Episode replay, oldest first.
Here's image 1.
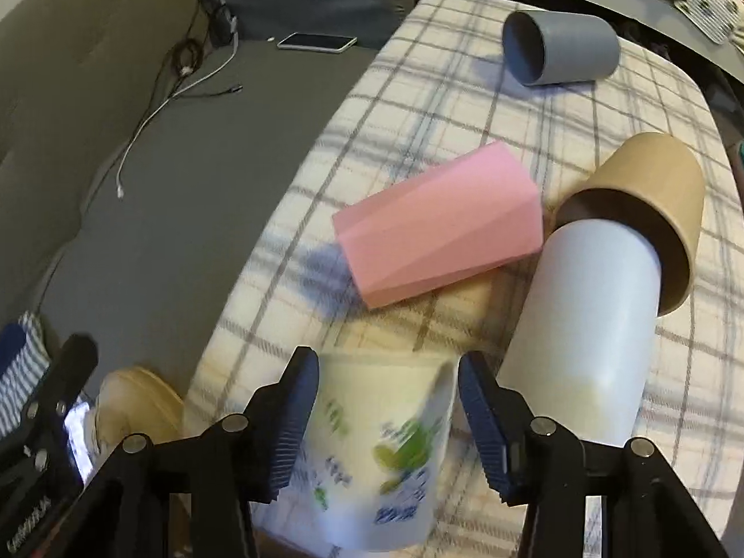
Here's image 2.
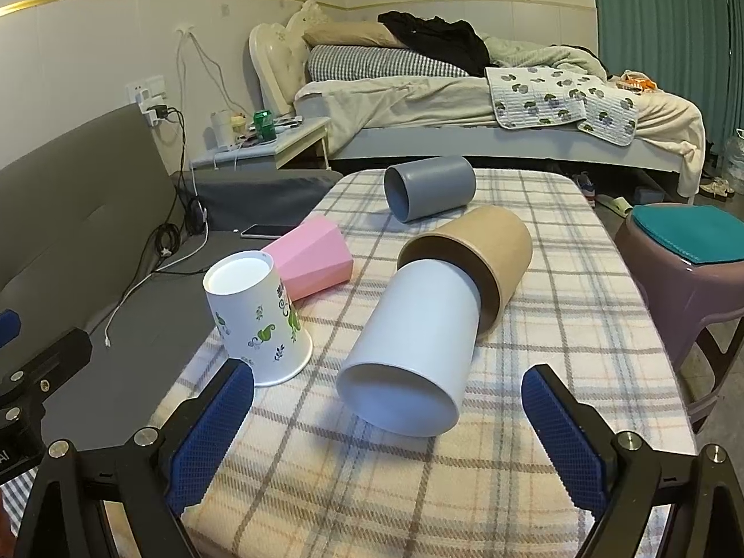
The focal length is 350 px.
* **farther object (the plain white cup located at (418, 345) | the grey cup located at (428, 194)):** grey cup
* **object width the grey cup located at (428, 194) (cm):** 7
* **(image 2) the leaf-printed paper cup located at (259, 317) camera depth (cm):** 22
